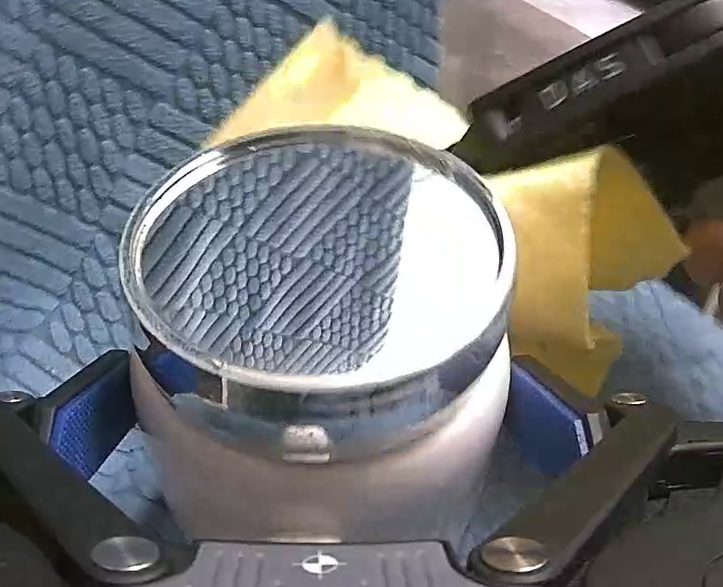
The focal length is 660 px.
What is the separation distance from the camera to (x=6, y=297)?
0.795 feet

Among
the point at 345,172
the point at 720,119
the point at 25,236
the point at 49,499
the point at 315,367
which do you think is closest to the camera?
the point at 49,499

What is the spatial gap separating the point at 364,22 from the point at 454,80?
1.002 meters

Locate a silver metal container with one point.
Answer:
[322,319]

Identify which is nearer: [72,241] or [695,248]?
[695,248]

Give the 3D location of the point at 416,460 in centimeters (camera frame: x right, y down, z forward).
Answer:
(0.9, 2.7, 10.5)

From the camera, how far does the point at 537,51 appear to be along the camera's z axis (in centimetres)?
132.7

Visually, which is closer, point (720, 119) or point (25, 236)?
point (720, 119)

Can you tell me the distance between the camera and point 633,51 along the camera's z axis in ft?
0.452

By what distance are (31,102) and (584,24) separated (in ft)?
4.887

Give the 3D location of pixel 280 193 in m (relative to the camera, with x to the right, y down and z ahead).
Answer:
(-0.015, -0.019, 0.122)

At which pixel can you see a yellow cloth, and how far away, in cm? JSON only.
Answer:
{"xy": [556, 222], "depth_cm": 14.7}

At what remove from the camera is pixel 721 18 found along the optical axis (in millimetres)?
130

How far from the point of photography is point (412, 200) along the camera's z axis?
118 millimetres

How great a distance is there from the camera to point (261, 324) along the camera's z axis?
0.102 metres

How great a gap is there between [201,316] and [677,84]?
11.7 centimetres

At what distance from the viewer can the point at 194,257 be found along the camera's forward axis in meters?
0.112

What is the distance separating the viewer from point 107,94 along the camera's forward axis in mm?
239
